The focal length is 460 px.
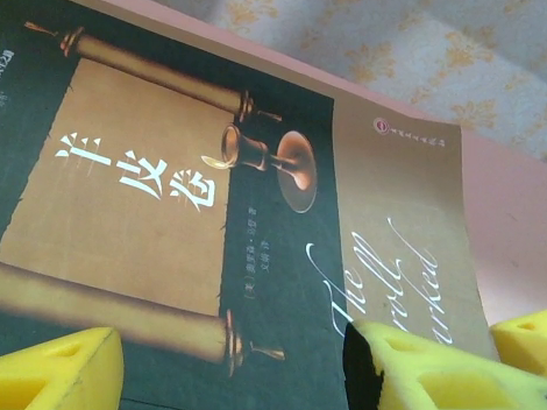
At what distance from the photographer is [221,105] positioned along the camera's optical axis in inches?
7.38

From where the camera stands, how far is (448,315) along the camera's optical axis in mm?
175

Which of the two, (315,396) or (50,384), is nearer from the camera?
(50,384)

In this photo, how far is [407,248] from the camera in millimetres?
184

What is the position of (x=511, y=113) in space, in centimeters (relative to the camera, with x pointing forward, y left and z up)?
(52.6, -26.2, 10.2)

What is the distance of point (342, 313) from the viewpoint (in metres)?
0.157

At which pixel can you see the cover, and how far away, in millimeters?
[154,188], 151 millimeters

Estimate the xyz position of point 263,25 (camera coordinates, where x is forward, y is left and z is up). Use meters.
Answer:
(0.434, 0.010, 0.174)

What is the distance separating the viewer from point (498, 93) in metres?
0.503

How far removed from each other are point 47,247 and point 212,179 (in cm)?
6.2

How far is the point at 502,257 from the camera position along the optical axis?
24.3cm

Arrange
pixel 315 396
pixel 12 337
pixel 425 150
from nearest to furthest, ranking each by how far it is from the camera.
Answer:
pixel 12 337 → pixel 315 396 → pixel 425 150

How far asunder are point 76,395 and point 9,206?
78 mm

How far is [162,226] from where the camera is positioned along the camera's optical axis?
145 millimetres

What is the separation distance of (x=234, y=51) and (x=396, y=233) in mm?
109

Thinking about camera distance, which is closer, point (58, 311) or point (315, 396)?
point (58, 311)

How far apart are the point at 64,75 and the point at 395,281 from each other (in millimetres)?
142

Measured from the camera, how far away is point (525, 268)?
24.9 centimetres
